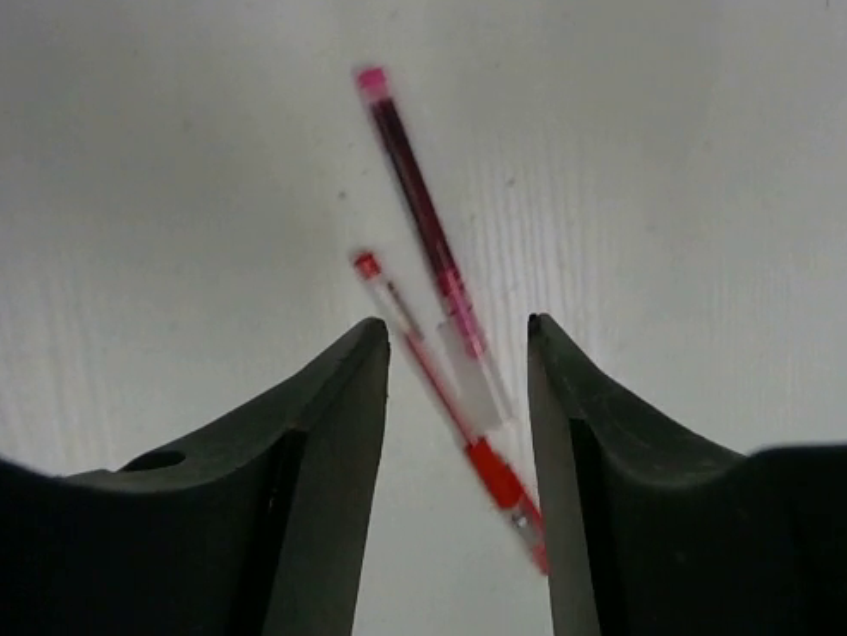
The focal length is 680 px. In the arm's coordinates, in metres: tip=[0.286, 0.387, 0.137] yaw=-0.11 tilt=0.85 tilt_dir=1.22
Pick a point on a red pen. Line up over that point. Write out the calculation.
Red pen: pixel (475, 366)
Going straight down, the gripper lands at: (394, 281)
Offset right in the picture: about 0.031 m
Offset up in the picture: about -0.035 m
Picture right, in the arm's axes = (cos(yaw), sin(yaw)) = (cos(-0.11), sin(-0.11)) = (0.994, -0.110)
Picture up, in the arm's axes = (-sin(yaw), cos(yaw)) = (0.110, 0.994)
Move = offset right * picture right + offset up * picture up = 0.031 * (0.994, -0.110) + (-0.035) * (0.110, 0.994) = (0.027, -0.038) m
Goal = tip + move = (0.286, 0.387) + (0.027, -0.038) = (0.313, 0.349) m
Distance to move = sqrt(0.027^2 + (-0.038)^2) = 0.047 m
Lined up to begin with (within 0.02 m)? 0.047 >= 0.02, so no
